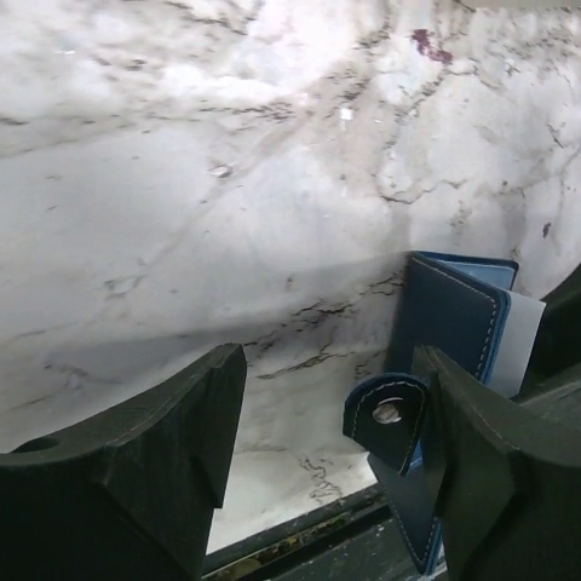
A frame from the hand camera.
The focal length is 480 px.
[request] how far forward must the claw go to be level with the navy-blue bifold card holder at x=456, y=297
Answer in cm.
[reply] About 3.5 cm along the axis.
